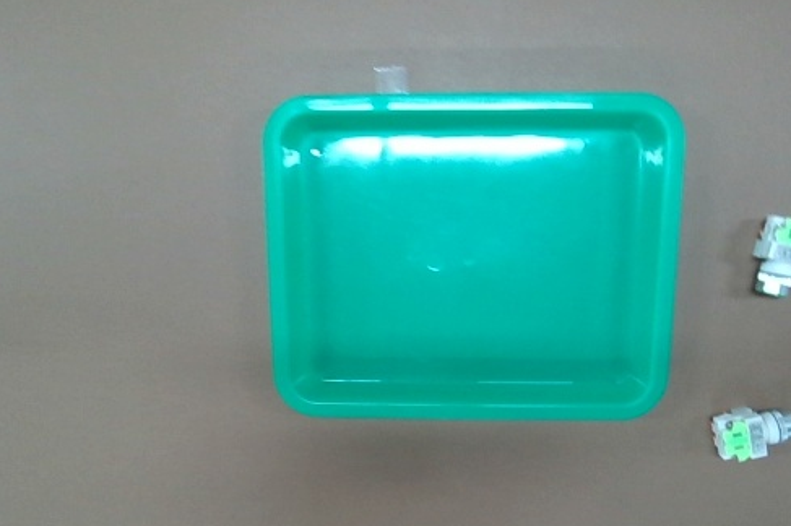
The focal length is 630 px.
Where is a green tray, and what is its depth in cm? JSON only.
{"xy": [470, 403], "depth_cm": 54.0}
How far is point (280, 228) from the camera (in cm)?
50.2
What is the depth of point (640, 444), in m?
0.570
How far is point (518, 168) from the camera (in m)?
0.519
